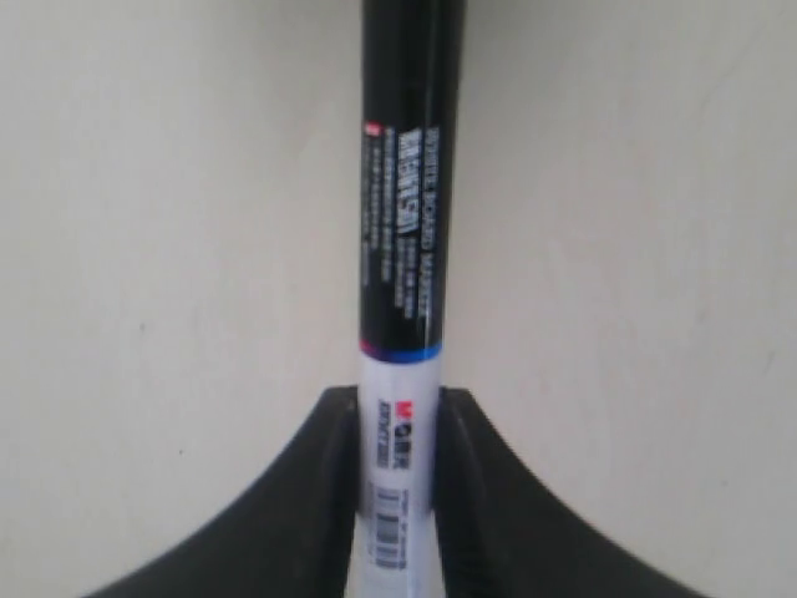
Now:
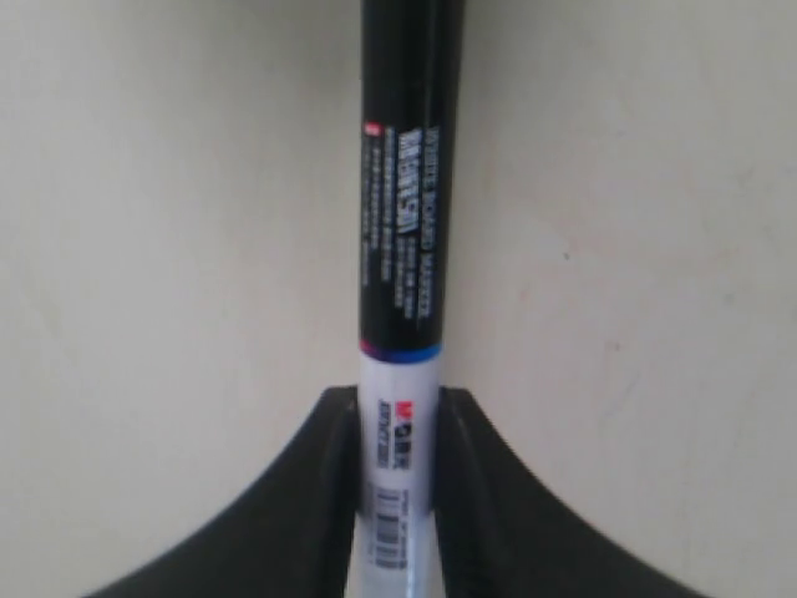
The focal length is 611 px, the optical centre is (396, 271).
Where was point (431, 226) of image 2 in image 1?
moved
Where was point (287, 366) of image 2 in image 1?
[299, 26]
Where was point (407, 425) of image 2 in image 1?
moved
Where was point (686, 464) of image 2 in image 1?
[786, 143]
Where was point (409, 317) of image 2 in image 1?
moved
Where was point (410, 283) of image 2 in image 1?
moved
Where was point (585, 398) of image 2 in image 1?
[679, 51]
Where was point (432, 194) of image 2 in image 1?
moved
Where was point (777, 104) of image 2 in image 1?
out of view
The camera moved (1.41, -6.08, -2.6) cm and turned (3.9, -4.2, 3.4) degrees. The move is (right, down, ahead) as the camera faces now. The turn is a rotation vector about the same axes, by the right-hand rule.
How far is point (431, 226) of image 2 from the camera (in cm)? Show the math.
Same point in image 1: it moved, so can't triangulate
Depth ≈ 8.6 cm
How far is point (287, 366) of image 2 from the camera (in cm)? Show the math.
Same point in image 1: (299, 26)
Lens distortion: small
Without the rotation = (299, 26) rotated by (-3.9, 4.2, -3.4) degrees = (334, 80)
Shift in y = 80 - 366 = -286 px
Pixels from centre = 80 - 271 = -191 px
Depth = (focal length * move down - pixels from centre * move ahead) / shift = (611 * (-6.08) - (-191) * (-2.6)) / (-286) = (-3714.88 - 496.6) / (-286) = -4211.48 / (-286) = 14.7 cm
